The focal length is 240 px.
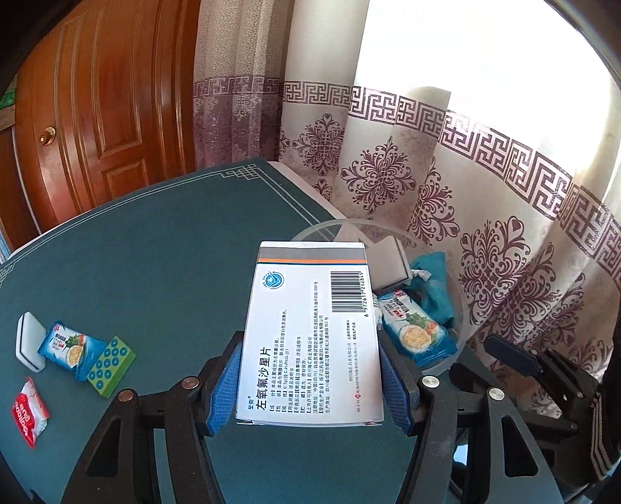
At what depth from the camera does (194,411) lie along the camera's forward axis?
6.1 cm

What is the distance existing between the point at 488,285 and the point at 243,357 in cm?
24.7

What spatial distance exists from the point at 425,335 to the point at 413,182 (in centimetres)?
27.5

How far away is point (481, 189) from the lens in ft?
0.69

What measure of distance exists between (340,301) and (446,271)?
225mm

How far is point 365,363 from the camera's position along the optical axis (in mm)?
99

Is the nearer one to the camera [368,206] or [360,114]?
[360,114]

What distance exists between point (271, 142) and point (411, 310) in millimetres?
501

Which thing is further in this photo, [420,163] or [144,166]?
[144,166]

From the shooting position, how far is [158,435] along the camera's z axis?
13.7cm

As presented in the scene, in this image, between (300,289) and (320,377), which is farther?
(300,289)

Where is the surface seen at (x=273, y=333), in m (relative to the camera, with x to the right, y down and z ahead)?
(-0.018, 0.028, 0.106)

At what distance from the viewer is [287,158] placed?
1.615ft

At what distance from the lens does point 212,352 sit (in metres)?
0.20

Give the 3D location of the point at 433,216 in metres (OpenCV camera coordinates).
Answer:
(0.160, -0.074, 0.282)

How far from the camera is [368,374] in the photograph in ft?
0.32

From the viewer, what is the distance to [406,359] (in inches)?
3.50

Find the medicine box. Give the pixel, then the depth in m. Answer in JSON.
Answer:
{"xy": [311, 330], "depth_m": 0.107}
